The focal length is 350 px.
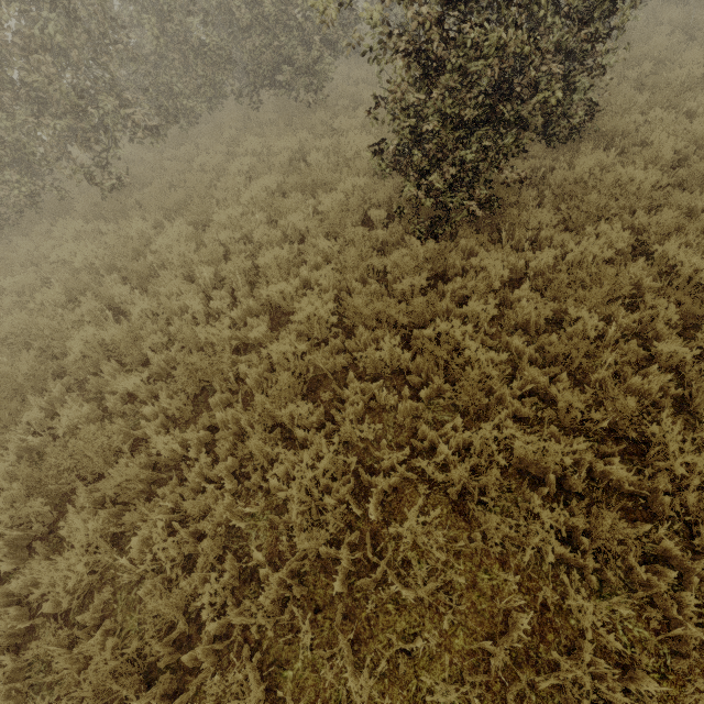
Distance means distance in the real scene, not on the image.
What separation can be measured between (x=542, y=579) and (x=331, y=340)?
373 cm

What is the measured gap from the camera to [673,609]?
113 inches

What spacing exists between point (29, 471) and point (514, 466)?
5.74 meters

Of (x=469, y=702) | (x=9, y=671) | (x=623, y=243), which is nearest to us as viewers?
(x=469, y=702)

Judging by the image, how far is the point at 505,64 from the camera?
3953 mm

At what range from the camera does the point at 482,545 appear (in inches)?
136

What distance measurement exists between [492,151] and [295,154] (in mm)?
5988

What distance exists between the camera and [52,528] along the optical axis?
4.41 metres

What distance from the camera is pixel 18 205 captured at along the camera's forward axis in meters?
9.00

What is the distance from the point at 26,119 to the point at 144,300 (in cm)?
496

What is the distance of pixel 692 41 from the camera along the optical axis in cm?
1037

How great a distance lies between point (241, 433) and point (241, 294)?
270 cm

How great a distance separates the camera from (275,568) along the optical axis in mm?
3730

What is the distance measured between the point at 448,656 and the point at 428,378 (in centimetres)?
282

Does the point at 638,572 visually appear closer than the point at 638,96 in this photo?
Yes

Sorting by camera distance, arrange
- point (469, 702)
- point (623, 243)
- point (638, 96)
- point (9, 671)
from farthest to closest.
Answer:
1. point (638, 96)
2. point (623, 243)
3. point (9, 671)
4. point (469, 702)

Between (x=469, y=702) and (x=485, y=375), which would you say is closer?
(x=469, y=702)

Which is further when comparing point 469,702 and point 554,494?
point 554,494

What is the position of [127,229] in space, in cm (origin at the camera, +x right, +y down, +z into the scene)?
(-489, -267, 765)

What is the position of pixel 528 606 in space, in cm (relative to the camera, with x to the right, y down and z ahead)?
(161, 232, 320)

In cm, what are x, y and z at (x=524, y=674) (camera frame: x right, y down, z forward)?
(144, 270, 294)

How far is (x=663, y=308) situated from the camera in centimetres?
433

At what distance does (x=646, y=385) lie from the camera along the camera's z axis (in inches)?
154
